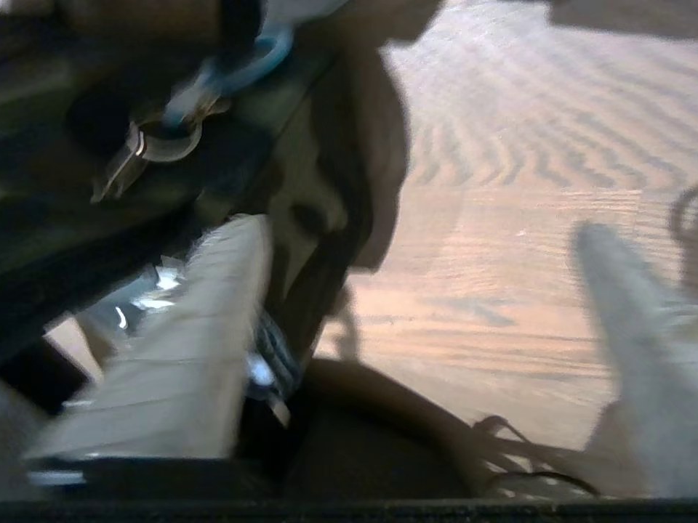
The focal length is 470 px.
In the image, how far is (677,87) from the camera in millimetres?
261

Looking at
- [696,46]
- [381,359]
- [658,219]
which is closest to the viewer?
[696,46]

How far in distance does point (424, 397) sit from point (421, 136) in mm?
371

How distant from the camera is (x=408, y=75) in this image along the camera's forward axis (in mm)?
314

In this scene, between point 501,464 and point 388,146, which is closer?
point 388,146

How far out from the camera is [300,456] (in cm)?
61.0

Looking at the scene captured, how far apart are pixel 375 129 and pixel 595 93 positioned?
0.151m

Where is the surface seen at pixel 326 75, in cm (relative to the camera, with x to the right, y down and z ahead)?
(-1.3, -11.6, 29.2)

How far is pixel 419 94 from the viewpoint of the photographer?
1.050ft

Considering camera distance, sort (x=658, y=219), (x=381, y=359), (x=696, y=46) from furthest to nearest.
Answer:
(x=381, y=359) → (x=658, y=219) → (x=696, y=46)

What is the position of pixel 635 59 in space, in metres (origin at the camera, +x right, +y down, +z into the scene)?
(0.167, -0.118, 0.259)

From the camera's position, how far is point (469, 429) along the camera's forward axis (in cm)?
61.2

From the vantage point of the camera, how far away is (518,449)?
604 mm

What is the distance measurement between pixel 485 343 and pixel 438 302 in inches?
2.99

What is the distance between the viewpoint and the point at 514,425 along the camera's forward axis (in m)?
0.573

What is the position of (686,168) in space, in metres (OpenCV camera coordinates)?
(0.223, -0.062, 0.291)

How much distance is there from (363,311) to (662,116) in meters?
0.329

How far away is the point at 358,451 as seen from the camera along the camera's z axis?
61.7cm

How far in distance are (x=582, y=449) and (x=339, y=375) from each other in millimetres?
322

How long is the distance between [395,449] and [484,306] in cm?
28.0

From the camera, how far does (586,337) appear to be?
434 millimetres

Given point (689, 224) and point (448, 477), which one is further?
point (448, 477)

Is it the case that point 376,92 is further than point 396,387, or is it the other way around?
point 396,387
